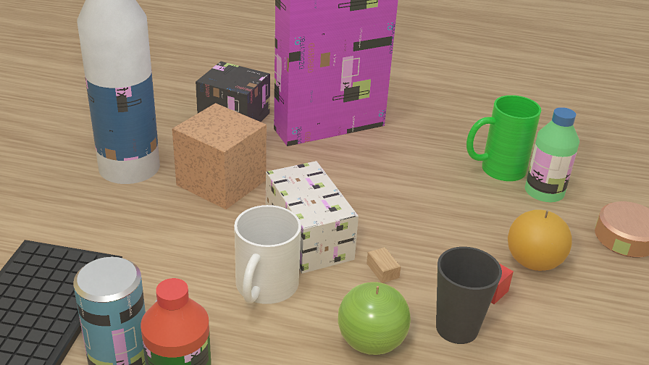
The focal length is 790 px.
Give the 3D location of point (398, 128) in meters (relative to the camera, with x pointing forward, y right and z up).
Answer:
(1.281, 0.121, 0.088)

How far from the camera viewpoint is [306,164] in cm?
105.6

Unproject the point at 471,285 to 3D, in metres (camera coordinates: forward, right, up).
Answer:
(0.915, 0.171, -0.120)

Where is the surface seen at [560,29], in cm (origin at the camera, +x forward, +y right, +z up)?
(163.0, 48.7, 31.7)

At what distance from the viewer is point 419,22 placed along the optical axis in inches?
64.03

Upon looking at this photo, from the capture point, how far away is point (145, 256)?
1.000 metres

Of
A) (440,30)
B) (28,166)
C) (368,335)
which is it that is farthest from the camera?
(440,30)

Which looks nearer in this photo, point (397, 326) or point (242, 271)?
point (397, 326)

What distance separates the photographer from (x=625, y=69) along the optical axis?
1493mm

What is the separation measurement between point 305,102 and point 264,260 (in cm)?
35.8

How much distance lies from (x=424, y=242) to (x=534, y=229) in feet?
0.487

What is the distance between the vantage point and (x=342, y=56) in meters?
1.172

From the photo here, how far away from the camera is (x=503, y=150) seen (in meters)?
1.146

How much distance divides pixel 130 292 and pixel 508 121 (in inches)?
23.56

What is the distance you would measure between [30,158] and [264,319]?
0.480 meters

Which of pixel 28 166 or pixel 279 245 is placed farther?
pixel 28 166

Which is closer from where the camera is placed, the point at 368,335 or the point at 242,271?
the point at 368,335

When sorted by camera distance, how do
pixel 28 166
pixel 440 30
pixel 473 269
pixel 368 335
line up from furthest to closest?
pixel 440 30
pixel 28 166
pixel 473 269
pixel 368 335

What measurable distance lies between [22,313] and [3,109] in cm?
49.5

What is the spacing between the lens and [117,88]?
1034mm

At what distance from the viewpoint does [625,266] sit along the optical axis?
102.8cm

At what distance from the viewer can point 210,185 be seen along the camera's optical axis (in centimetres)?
107.9

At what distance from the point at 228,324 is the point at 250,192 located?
257 millimetres
